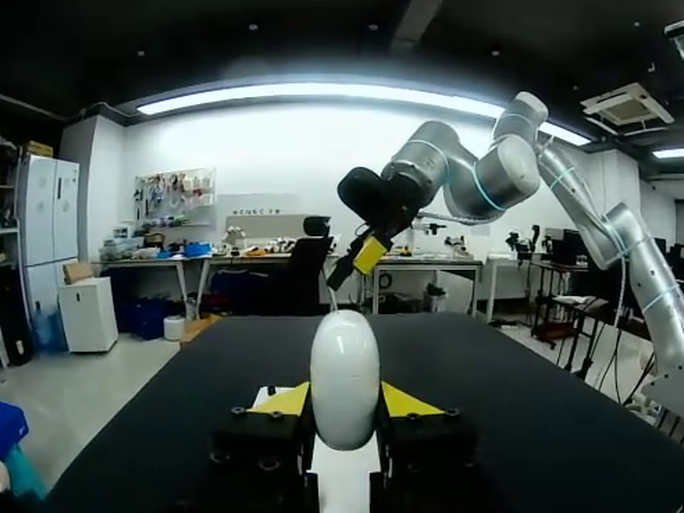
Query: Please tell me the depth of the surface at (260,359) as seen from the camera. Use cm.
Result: approx. 48.4 cm
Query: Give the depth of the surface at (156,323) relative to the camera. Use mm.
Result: approx. 2358 mm
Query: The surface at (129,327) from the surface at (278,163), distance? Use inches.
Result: approx. 93.2 in
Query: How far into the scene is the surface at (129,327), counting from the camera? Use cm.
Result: approx. 233.4 cm
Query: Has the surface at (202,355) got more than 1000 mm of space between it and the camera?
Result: no
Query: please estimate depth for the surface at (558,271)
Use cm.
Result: approx. 210.4 cm
